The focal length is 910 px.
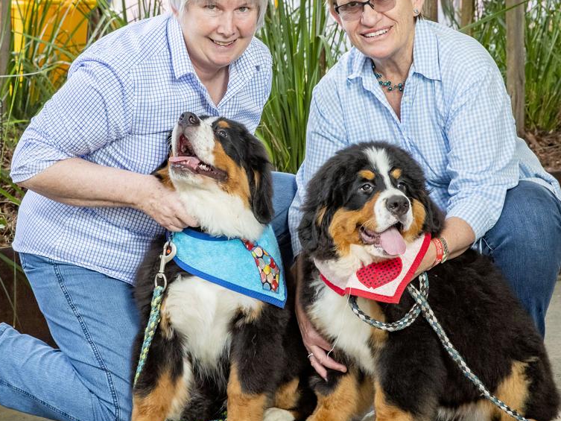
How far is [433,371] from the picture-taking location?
2563 mm

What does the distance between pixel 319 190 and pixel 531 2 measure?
13.3 ft

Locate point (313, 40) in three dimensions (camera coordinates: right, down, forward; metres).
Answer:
(0.15, -0.80, 4.25)

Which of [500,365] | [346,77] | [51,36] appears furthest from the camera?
[51,36]

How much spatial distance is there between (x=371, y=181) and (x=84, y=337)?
105 centimetres

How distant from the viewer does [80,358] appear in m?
2.87

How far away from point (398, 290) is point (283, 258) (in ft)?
2.79

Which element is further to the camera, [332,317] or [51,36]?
[51,36]

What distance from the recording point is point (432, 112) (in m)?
2.98

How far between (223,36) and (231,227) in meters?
0.61

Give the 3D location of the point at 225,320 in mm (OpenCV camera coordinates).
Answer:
(-165, 327, 2709)

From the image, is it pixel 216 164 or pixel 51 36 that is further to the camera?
pixel 51 36

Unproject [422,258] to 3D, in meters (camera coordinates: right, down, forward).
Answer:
(0.40, 0.13, 2.56)

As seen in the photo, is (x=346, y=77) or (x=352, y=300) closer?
(x=352, y=300)

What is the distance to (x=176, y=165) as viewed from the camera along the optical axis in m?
2.66

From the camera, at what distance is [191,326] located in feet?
8.81

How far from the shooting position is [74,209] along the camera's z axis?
9.51ft

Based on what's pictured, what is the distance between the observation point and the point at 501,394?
2650mm

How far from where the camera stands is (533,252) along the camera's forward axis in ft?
9.52

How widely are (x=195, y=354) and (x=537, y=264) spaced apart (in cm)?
112

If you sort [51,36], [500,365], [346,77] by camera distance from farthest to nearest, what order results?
[51,36] → [346,77] → [500,365]

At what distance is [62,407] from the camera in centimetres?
284

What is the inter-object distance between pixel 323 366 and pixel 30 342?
0.97 metres
